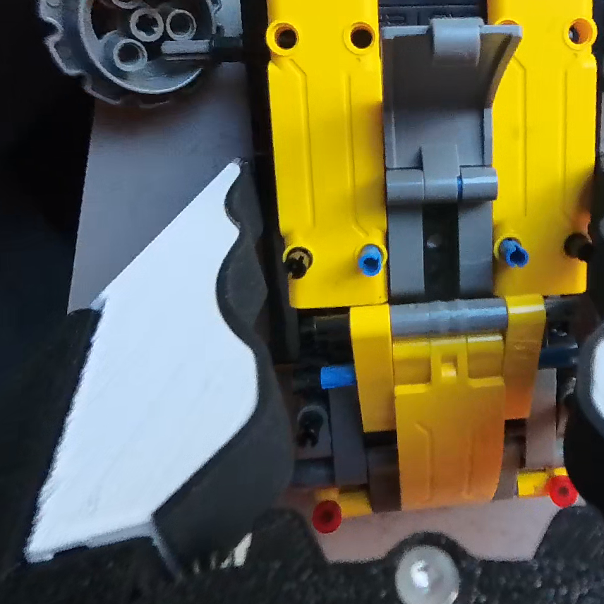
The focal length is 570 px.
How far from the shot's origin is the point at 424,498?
14.6 centimetres

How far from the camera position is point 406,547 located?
6.2cm

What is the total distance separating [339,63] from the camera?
0.379 feet

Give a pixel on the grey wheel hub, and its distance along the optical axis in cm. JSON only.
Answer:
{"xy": [131, 34], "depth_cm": 13.2}

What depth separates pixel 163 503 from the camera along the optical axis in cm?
7.1

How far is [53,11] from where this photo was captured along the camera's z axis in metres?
0.13

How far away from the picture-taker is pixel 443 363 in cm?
12.6

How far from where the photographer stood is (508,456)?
144mm
